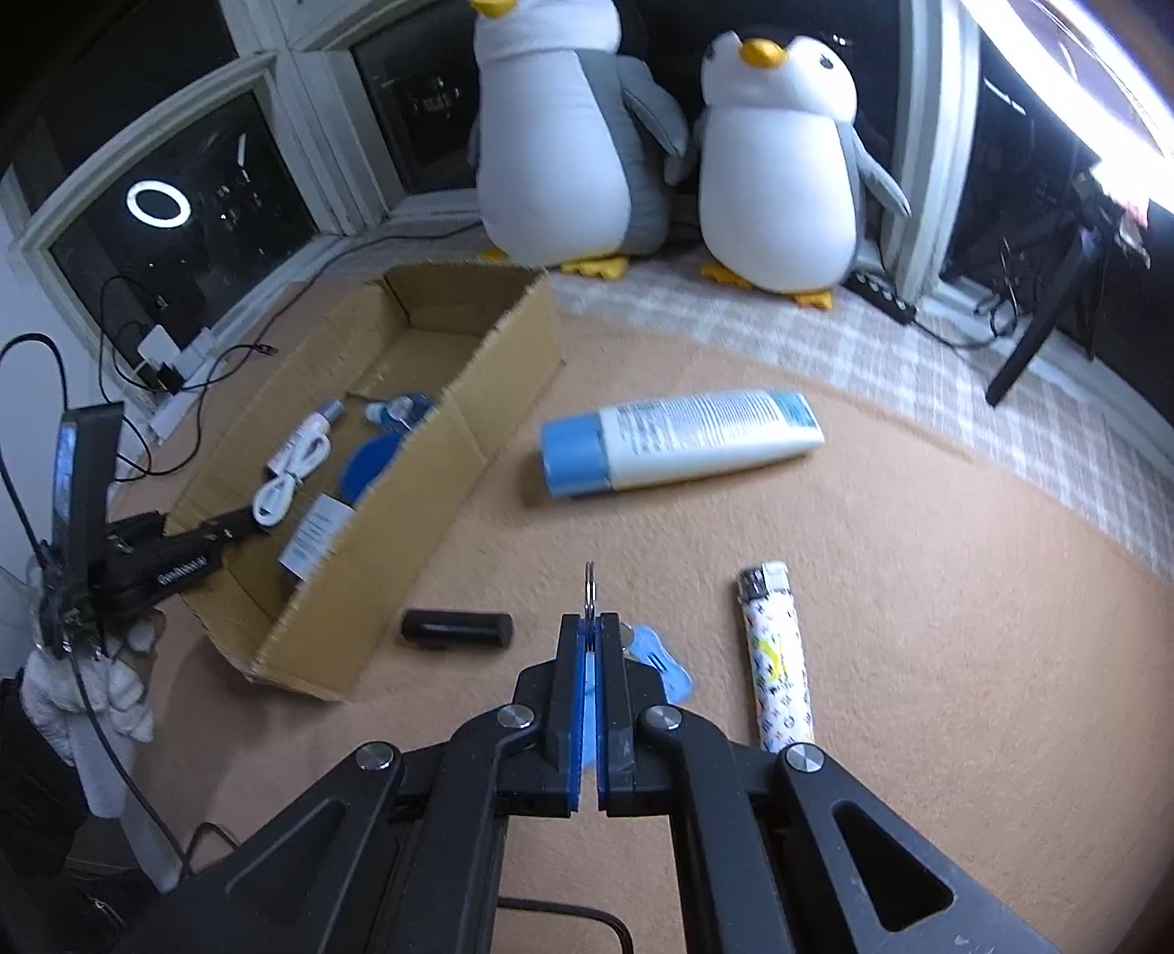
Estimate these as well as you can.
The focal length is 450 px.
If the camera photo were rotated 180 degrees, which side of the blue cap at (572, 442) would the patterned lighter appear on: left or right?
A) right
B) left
B) left
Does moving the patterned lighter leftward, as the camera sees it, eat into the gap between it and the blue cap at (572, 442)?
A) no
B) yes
B) yes
